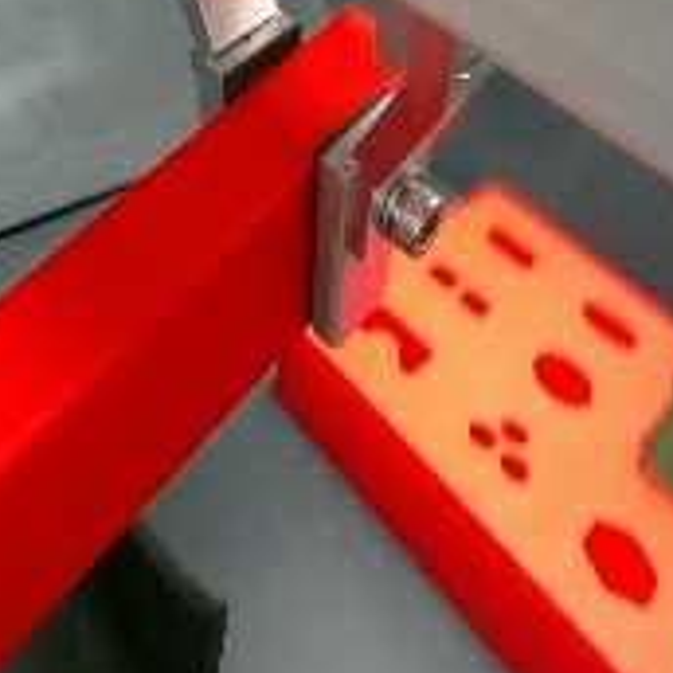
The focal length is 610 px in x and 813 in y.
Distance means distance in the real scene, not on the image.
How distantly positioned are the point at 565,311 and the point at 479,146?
0.622 feet

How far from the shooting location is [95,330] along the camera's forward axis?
0.11m

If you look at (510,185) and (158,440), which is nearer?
(158,440)

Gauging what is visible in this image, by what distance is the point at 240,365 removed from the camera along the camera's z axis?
0.14 metres

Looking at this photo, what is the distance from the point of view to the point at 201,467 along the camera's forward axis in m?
0.33

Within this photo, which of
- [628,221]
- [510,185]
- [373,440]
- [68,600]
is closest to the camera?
[68,600]

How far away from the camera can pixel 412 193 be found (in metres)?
0.13

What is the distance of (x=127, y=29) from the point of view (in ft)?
1.57

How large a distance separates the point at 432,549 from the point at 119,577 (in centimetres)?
15.8

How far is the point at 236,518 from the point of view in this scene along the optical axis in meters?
0.32

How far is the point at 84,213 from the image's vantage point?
0.44 m

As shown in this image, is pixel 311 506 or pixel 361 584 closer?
pixel 361 584

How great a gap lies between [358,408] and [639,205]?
0.30 meters

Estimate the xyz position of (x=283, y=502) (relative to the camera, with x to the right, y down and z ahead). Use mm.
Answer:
(-29, 69, 333)

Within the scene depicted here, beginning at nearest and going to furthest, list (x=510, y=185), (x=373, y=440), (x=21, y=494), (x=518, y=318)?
(x=21, y=494) → (x=373, y=440) → (x=518, y=318) → (x=510, y=185)

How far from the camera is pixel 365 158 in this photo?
13.1cm

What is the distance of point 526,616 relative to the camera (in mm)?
290

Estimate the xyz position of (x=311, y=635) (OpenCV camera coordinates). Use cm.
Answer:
(-1.2, 10.9, 29.1)

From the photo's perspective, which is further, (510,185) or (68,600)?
(510,185)

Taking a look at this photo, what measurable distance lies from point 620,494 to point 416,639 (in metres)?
0.12

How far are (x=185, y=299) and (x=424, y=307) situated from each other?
27.8 cm

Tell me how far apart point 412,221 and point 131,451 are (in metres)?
0.07

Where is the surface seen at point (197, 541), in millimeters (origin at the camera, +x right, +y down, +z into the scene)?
(-71, 79, 305)
